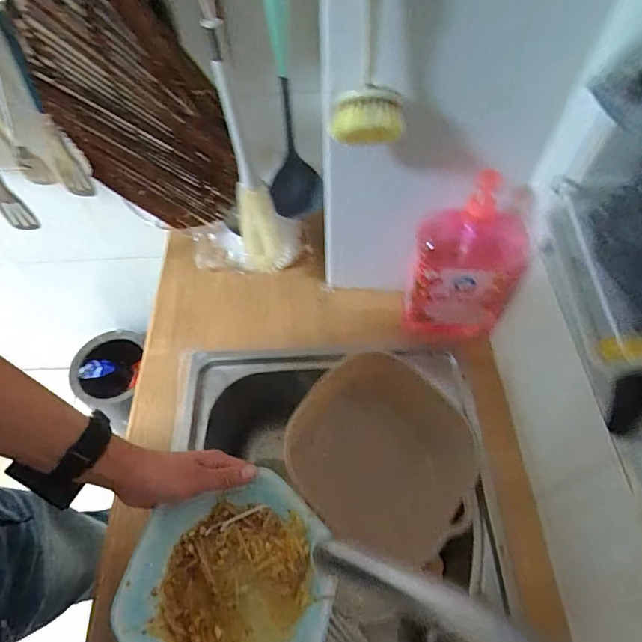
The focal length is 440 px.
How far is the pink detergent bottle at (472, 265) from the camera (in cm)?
61.1
